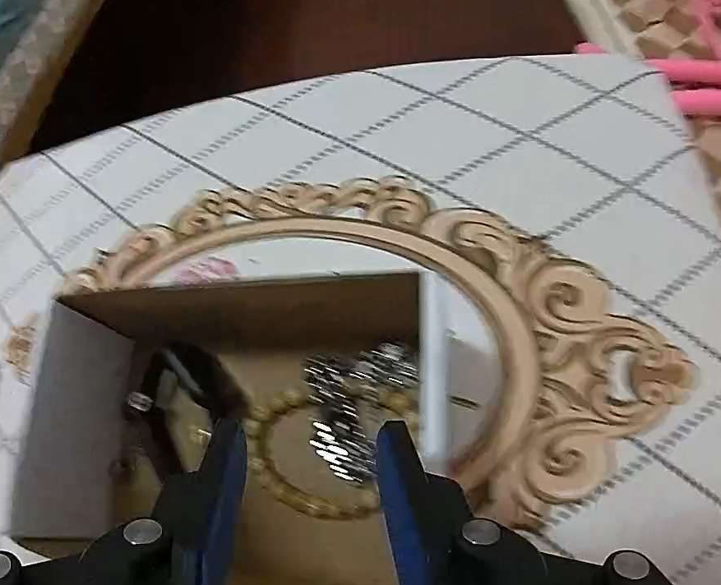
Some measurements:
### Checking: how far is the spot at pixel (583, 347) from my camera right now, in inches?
8.5 in.

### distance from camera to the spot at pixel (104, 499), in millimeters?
228 mm.

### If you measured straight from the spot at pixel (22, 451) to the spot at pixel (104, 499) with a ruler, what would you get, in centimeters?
6.4 cm.

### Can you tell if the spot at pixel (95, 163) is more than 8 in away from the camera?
Yes.

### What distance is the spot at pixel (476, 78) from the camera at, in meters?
0.290 m.

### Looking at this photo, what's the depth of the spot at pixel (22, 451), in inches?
7.1 in.

